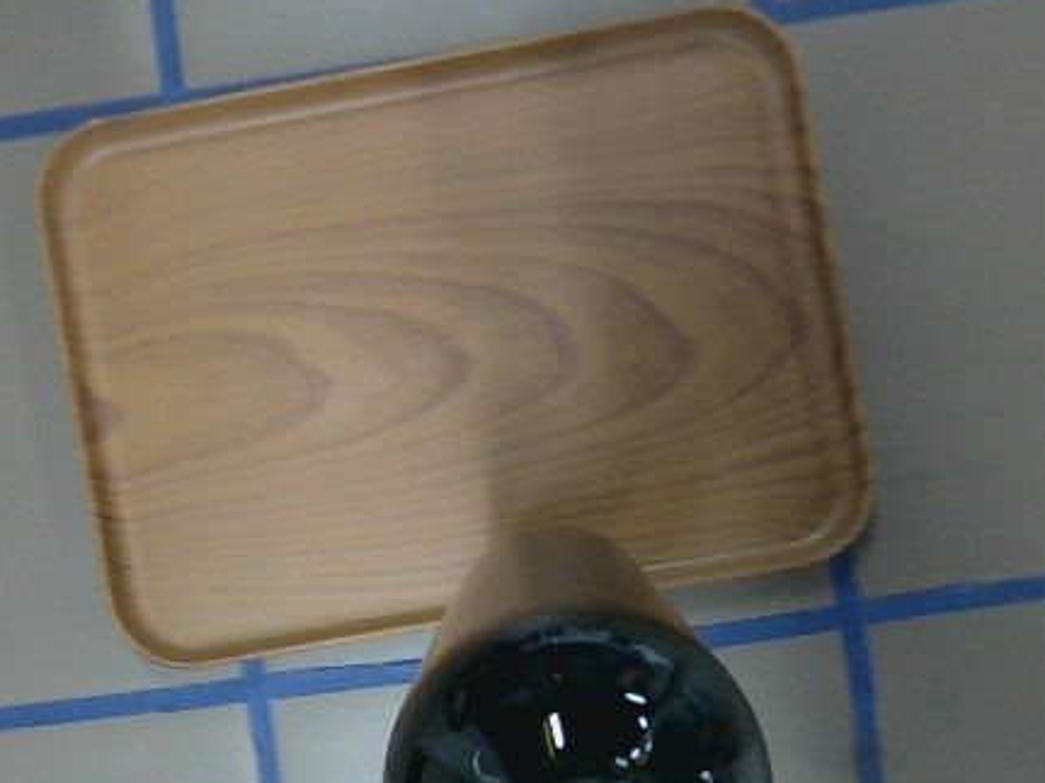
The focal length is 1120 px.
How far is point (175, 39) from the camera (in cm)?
46.4
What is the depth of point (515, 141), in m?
0.46
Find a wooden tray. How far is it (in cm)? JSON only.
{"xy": [398, 313], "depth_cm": 45.9}
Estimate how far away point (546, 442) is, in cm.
45.7
